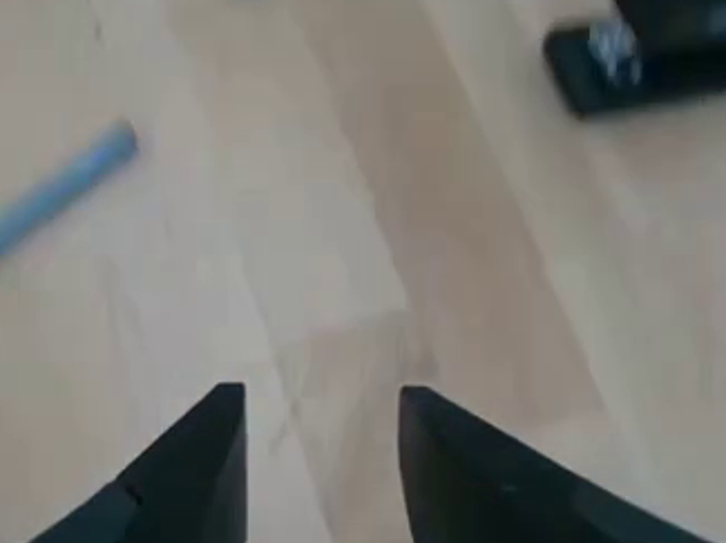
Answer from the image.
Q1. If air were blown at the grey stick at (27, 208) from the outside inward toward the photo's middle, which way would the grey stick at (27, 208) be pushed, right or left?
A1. Right.

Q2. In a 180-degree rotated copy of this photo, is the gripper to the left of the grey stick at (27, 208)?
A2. Yes.

